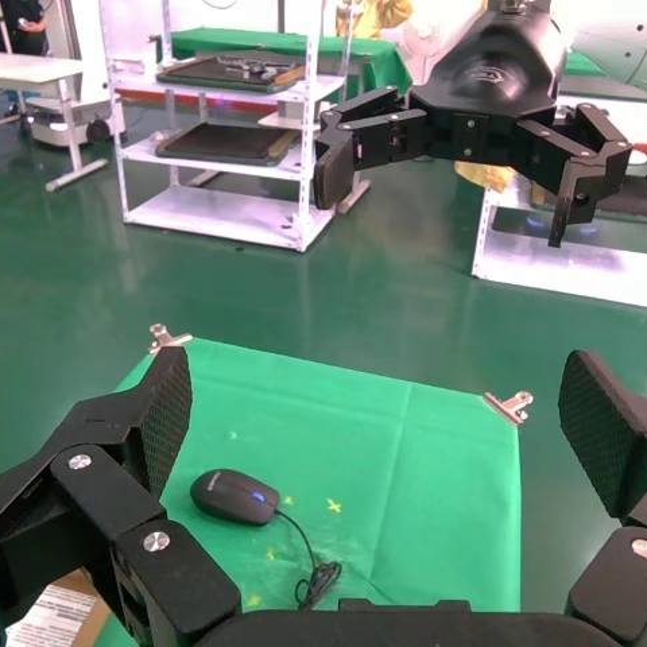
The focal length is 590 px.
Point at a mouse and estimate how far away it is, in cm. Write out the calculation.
Position in the image: (233, 498)
Edges: (193, 482), (276, 510)
Span in the image = sqrt((276 - 193)^2 + (510 - 482)^2) = 88 px
True span ≈ 10.1 cm
Depth = focal length * true span / span in the image = 590 * 10.1 / 88 = 67.7 cm
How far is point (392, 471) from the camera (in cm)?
75.4
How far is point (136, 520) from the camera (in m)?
0.090
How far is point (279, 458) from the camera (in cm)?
76.1
